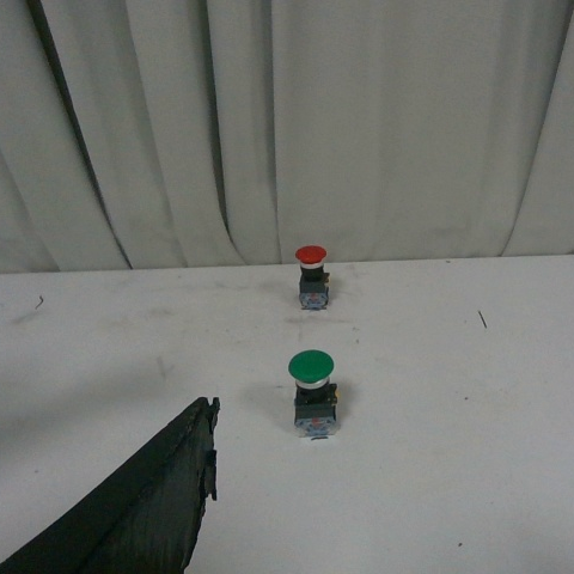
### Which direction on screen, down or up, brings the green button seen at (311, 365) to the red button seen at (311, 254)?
Up.

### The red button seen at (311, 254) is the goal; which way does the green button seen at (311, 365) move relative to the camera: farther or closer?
Farther.

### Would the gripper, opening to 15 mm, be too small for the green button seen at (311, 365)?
Yes.

